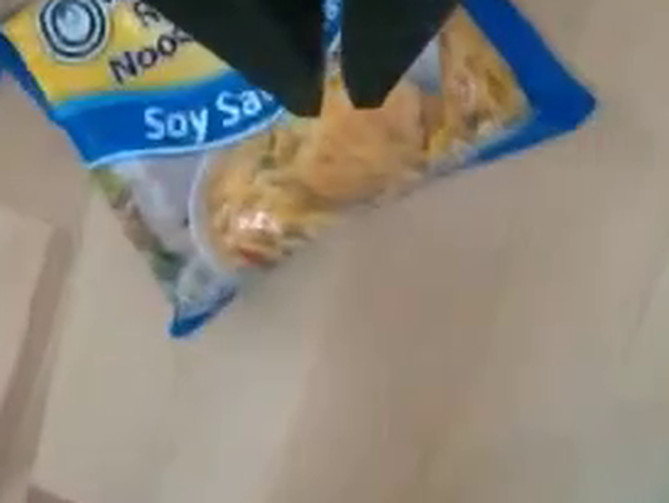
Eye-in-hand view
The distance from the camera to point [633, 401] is 24.9 cm.
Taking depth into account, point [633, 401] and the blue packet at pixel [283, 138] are 13.8 cm apart.
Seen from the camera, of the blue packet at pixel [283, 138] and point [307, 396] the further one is point [307, 396].
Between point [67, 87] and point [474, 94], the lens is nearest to point [474, 94].
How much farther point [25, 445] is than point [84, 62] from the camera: 7.6 cm.
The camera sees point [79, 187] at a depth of 29.9 cm.
